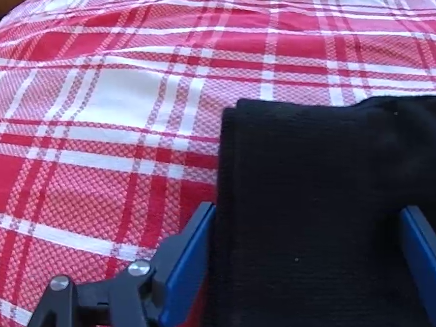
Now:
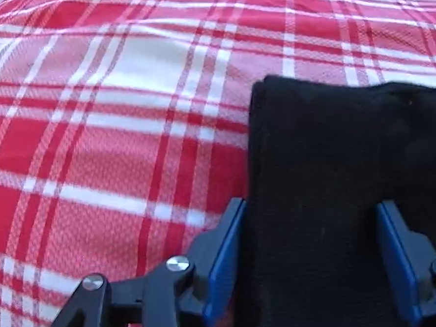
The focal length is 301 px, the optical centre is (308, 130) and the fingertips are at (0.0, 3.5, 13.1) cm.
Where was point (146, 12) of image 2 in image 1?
[125, 40]
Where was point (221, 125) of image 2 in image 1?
[191, 159]
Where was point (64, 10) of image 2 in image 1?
[47, 41]
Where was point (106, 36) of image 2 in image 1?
[82, 68]
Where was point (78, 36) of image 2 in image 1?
[56, 69]
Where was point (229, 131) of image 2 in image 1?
[199, 164]
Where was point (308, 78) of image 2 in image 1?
[286, 101]
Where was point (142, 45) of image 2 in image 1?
[116, 77]
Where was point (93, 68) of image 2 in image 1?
[69, 102]
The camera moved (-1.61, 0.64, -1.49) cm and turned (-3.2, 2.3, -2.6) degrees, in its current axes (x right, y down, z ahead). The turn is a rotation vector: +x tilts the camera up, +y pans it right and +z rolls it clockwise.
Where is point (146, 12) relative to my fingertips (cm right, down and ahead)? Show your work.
Match in image 1: (125, 40)
Lens distortion: too large to triangulate
Depth by eye ≈ 18.3 cm
Right of the camera ≈ -11.7 cm
Down from the camera ≈ -8.5 cm
Offset = (right, down, depth) − fingertips = (-11.7, -8.5, 18.3) − (0.0, 3.5, 13.1) = (-11.7, -12.0, 5.2) cm
If I closed now, would that point be between the fingertips? no
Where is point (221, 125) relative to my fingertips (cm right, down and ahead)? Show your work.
Match in image 1: (191, 159)
Lens distortion: too large to triangulate
Depth by eye ≈ 13.7 cm
Right of the camera = (x − centre x) × depth ÷ focal length = (221 − 308) × 13.7 ÷ 301 = -4.0 cm
Down from the camera = (y − centre y) × depth ÷ focal length = (125 − 130) × 13.7 ÷ 301 = -0.2 cm
Offset = (right, down, depth) − fingertips = (-4.0, -0.2, 13.7) − (0.0, 3.5, 13.1) = (-4.0, -3.7, 0.6) cm
If I closed now, would that point be between the fingertips? no
